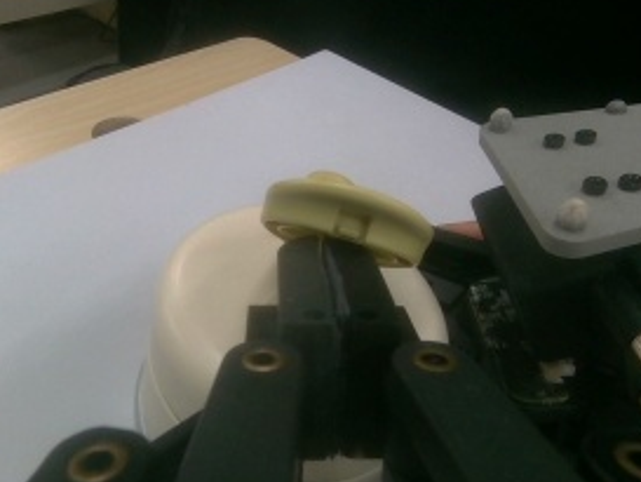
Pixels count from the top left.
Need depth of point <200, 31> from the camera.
1167 millimetres.
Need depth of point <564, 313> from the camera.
103 millimetres.
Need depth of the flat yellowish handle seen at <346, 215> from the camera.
104 millimetres.
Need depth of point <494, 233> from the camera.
115 millimetres.
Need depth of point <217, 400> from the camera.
62 millimetres.
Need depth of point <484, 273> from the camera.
173 millimetres.
